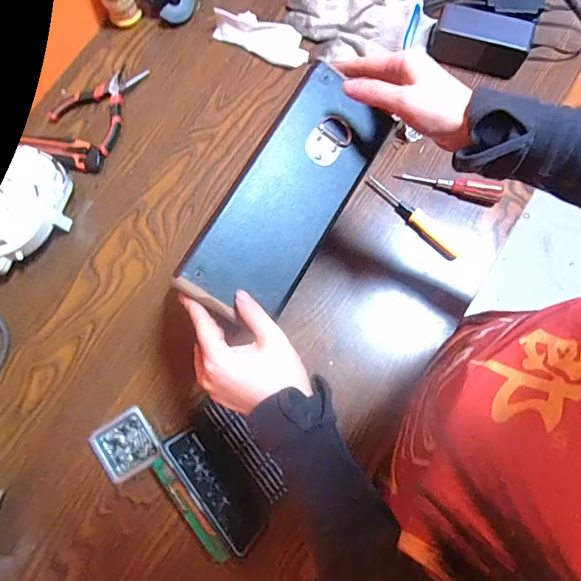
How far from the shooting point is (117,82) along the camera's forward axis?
1.969 feet

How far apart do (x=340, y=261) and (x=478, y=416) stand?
312 millimetres

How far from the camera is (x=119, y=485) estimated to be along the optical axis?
0.488 metres

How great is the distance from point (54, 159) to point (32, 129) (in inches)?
3.51

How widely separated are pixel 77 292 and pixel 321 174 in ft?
1.222

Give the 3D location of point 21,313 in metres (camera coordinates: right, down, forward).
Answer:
(-0.348, 0.030, 0.534)

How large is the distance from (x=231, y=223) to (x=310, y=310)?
0.227 metres

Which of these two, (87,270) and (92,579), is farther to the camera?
(87,270)

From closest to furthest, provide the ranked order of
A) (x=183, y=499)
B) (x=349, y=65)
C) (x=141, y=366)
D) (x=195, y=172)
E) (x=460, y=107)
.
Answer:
(x=460, y=107) → (x=349, y=65) → (x=183, y=499) → (x=141, y=366) → (x=195, y=172)

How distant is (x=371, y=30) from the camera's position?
0.589 meters

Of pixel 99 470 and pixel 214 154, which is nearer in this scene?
pixel 99 470

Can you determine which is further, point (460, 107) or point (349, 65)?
point (349, 65)

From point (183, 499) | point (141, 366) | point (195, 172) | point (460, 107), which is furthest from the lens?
point (195, 172)

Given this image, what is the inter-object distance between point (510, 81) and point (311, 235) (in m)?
0.461

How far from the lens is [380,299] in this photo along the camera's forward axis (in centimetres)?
54.0

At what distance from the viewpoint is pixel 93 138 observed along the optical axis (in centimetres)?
57.9

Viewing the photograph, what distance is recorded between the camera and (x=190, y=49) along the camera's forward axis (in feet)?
2.053

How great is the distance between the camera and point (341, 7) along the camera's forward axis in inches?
23.42

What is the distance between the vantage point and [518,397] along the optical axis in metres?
0.241

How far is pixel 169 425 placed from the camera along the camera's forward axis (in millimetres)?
503

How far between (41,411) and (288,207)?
40.4 cm

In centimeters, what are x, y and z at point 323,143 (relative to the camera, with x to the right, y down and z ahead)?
(2.9, -12.8, 35.9)

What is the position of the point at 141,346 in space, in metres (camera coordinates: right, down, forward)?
(-0.192, 0.073, 0.531)
